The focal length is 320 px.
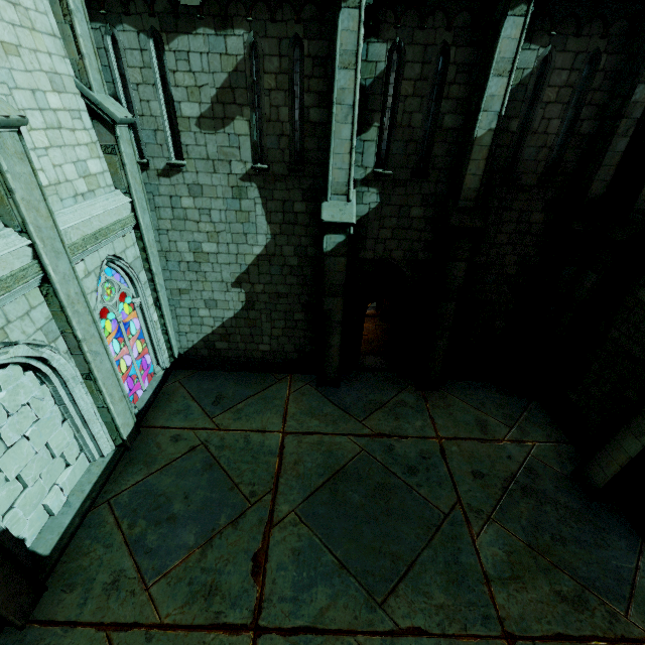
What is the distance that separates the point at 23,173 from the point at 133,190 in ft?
9.82

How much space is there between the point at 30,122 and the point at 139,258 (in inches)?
140

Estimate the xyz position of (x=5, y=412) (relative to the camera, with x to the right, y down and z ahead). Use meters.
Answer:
(-5.53, 1.57, 5.62)

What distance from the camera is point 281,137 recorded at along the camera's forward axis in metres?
7.77

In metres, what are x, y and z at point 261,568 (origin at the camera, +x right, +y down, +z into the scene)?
(-1.17, 4.72, 6.18)

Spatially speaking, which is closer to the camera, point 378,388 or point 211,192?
point 211,192

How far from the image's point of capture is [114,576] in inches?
235

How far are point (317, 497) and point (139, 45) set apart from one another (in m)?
10.6

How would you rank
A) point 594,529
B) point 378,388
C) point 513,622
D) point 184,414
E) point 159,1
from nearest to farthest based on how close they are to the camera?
point 513,622 < point 159,1 < point 594,529 < point 184,414 < point 378,388

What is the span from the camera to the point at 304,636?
5.39m

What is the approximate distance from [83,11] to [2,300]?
20.0 ft

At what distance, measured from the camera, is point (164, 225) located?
8859mm

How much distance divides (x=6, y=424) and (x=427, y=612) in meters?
8.12

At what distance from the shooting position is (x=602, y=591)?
608 centimetres

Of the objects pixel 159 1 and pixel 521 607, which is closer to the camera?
pixel 521 607

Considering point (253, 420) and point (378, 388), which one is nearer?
point (253, 420)

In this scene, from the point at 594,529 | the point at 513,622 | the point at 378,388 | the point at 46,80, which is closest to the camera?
the point at 513,622

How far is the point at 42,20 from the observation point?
19.6 feet

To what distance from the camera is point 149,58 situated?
23.0 ft

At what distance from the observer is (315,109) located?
746 cm

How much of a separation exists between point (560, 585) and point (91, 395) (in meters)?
10.3

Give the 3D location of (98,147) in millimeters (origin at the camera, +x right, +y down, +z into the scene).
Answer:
(-5109, -3984, 7348)

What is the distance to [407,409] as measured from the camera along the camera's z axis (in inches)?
382
